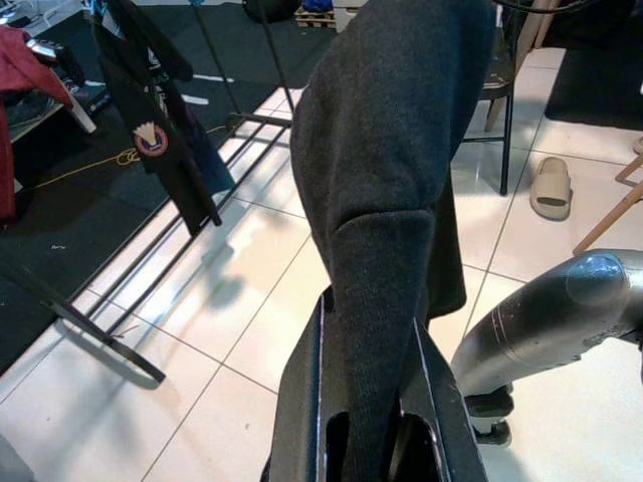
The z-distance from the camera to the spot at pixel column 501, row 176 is 130 centimeters.
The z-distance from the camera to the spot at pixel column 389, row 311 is 7 centimeters.
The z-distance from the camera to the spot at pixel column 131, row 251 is 131 centimeters.
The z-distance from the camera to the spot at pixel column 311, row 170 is 11 centimeters.
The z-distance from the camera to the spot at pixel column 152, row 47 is 87 centimeters.
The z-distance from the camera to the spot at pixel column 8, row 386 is 108 centimeters.
